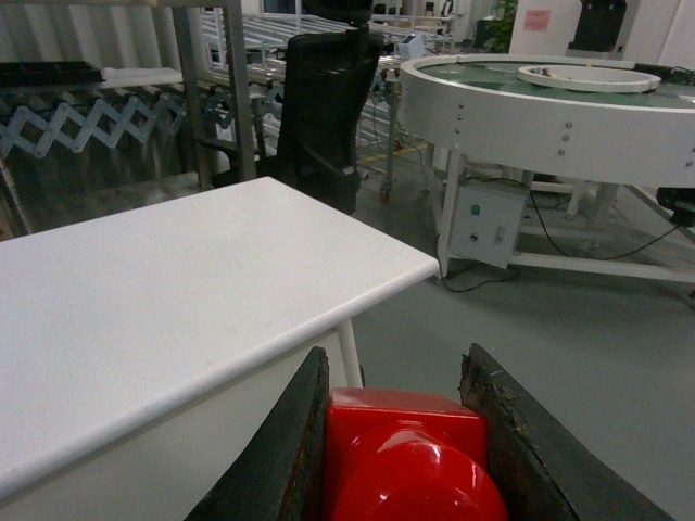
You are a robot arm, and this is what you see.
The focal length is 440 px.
farther one between the glossy red plastic red block seen at (407, 457) and point (108, 104):
Point (108, 104)
camera depth of point (465, 173):
70.8 inches
range the glossy red plastic red block seen at (407, 457) to point (161, 118):
74.5 inches
point (161, 118) depth value:
66.5 inches
point (231, 21) vs point (324, 378) nearer camera:
Point (324, 378)
point (20, 295)–point (249, 306) distance:
12.0 inches
measured distance point (324, 378) to point (231, 21):
49.0 inches
